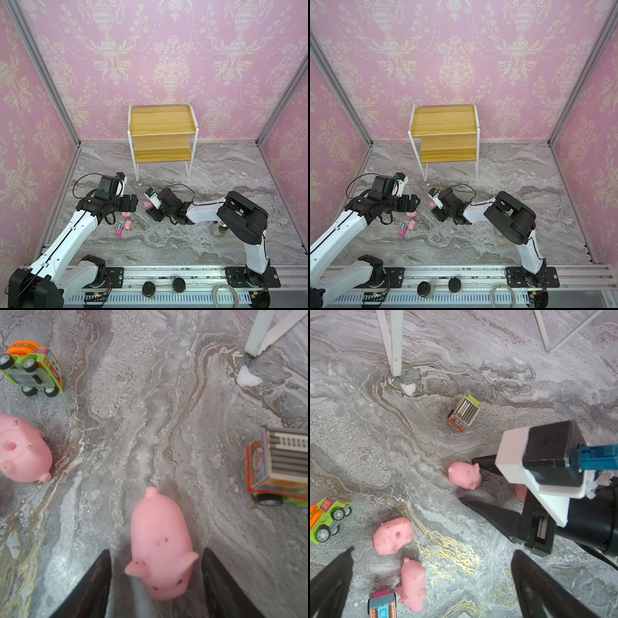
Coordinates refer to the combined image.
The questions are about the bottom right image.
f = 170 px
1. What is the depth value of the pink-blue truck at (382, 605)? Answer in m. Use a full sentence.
The pink-blue truck at (382, 605) has a depth from the camera of 0.163 meters.
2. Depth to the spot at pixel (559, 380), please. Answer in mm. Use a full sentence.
The camera sees the spot at pixel (559, 380) at a depth of 346 millimeters.
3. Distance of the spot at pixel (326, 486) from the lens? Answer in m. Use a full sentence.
The range from the camera to the spot at pixel (326, 486) is 0.178 meters.
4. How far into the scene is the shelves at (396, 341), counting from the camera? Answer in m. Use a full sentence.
The shelves at (396, 341) lies at roughly 0.171 meters from the camera.
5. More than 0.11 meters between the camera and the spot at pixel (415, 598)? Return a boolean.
true
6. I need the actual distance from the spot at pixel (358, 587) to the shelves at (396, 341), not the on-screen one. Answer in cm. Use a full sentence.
In the real scene, the spot at pixel (358, 587) and the shelves at (396, 341) are separated by 25.9 centimeters, point to point.
